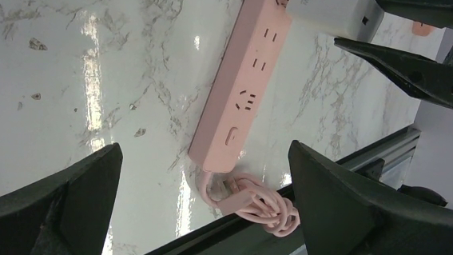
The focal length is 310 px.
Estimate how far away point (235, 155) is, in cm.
30.6
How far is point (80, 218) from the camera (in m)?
0.100
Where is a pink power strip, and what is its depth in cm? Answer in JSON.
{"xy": [262, 25], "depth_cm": 27.0}
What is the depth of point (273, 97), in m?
0.360
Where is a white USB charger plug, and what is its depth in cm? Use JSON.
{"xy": [342, 12], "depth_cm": 22.3}
